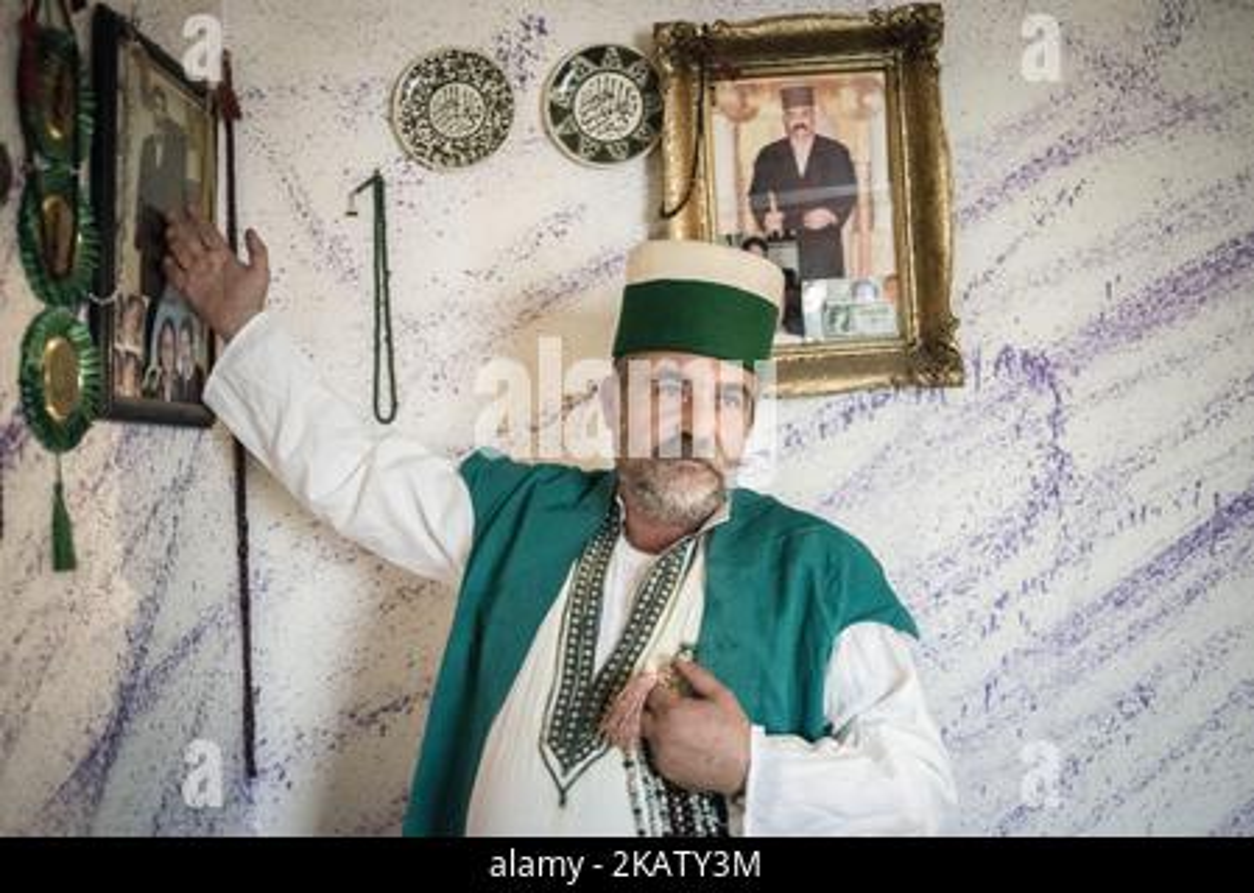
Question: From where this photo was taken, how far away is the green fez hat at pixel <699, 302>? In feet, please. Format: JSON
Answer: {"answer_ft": 6.4}

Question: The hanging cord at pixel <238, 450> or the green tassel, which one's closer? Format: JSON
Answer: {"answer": "green tassel"}

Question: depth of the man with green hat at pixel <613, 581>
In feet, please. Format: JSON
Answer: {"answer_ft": 6.4}

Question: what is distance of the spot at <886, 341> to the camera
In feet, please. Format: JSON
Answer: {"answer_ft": 7.1}

